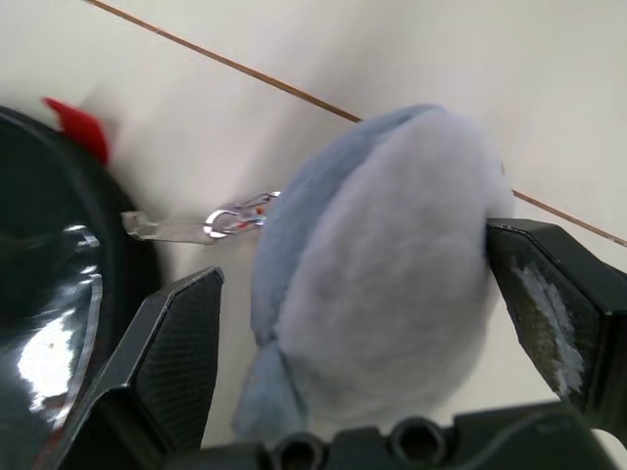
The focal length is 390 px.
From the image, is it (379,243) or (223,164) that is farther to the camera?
(223,164)

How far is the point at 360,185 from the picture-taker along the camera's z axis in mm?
80

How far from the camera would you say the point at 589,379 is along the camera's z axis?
0.062m

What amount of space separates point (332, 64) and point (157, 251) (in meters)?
0.110

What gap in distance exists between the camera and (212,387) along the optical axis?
0.088 metres

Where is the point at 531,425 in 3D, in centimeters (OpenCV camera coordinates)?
(2.8, 2.4, 4.8)

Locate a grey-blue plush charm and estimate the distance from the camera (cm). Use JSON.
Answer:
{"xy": [381, 295], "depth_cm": 8.1}

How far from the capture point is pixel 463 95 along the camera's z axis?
0.561 feet

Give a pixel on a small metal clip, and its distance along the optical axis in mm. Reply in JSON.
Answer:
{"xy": [231, 214], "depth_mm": 147}

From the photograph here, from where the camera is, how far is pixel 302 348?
3.11 inches

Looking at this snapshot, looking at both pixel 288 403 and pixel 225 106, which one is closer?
pixel 288 403

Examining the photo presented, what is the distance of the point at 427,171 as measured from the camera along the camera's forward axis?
0.085 metres

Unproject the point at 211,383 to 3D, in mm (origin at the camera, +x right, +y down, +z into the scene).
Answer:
(-22, 34, 88)

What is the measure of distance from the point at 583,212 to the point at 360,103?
104mm

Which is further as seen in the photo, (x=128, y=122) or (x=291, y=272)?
(x=128, y=122)

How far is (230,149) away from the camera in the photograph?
6.15 inches

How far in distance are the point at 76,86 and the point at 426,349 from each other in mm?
168

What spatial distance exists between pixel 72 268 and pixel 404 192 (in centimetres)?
11.4

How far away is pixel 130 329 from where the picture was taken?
0.071 metres
